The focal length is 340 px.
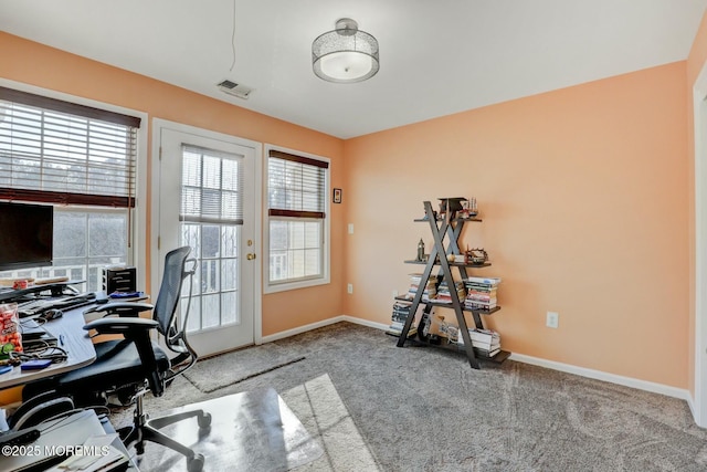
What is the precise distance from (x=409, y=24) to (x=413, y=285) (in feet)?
7.35

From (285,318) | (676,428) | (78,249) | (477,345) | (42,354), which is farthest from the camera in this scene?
(285,318)

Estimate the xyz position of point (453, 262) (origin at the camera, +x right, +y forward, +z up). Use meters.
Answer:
(0.89, 3.05, -0.24)

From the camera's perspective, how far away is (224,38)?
2.12 metres

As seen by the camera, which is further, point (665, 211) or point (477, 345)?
point (477, 345)

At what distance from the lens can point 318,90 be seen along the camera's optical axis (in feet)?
9.37

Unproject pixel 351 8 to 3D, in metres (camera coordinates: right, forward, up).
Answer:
(-0.01, 1.83, 1.22)

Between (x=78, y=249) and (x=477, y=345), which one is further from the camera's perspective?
(x=477, y=345)

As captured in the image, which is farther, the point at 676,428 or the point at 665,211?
the point at 665,211

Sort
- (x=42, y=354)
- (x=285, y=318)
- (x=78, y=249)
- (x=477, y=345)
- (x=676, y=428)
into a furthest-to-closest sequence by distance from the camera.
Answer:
1. (x=285, y=318)
2. (x=477, y=345)
3. (x=78, y=249)
4. (x=676, y=428)
5. (x=42, y=354)

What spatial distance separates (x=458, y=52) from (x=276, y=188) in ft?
7.01

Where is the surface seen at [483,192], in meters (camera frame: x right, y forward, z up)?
(1.22, 3.20, 0.40)

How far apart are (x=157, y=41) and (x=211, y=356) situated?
96.1 inches

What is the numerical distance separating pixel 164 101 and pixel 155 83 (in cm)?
13

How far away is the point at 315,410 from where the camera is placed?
2.14 m

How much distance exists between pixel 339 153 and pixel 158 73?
7.12 ft

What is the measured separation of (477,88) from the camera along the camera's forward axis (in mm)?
2809

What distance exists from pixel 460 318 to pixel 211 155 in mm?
2598

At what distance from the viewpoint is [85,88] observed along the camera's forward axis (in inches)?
92.0

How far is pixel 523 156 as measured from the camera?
9.75ft

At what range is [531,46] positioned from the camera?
218 cm

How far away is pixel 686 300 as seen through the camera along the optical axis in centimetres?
229

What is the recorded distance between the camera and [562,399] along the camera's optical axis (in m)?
2.28
